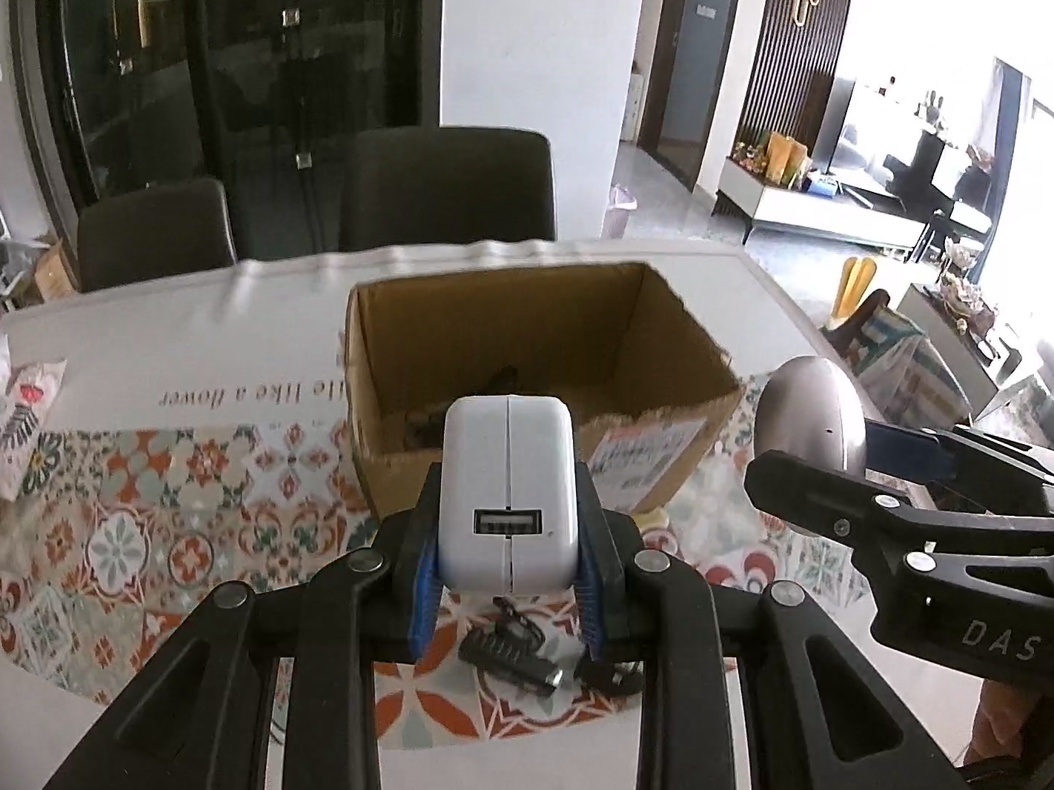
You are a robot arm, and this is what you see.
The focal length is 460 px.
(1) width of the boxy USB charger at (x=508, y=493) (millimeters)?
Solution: That'd be about 28 mm.
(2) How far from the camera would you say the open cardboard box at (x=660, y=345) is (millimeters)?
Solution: 352 mm.
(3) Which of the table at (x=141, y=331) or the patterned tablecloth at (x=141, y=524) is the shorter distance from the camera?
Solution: The patterned tablecloth is closer.
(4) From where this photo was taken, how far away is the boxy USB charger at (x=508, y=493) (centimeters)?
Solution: The camera is 9.0 cm from the boxy USB charger at (x=508, y=493).
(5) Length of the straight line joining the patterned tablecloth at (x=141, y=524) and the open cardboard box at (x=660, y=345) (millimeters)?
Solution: Roughly 494 mm.
